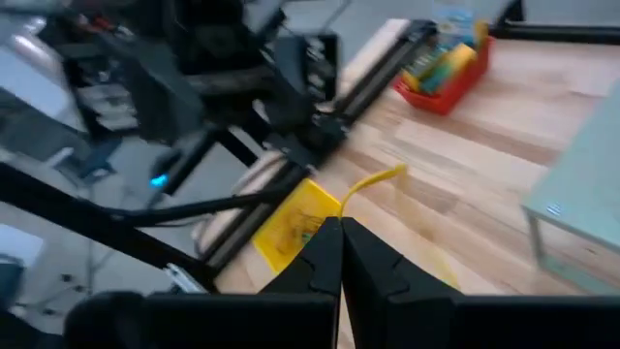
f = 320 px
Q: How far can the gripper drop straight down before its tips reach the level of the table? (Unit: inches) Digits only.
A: 13.9
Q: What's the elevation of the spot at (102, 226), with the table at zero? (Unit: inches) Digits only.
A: 9.4
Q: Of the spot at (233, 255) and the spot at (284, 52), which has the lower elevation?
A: spot at (233, 255)
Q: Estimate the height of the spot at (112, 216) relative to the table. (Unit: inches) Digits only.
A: 9.3
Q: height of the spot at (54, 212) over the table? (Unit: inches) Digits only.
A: 11.9
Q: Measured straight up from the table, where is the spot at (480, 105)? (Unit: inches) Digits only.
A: 0.0
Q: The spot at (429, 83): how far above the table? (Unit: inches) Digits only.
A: 2.7
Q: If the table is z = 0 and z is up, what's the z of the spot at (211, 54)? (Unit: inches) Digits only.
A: 14.8
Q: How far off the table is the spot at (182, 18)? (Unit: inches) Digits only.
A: 15.8
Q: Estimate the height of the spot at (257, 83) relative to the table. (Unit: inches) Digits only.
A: 13.5
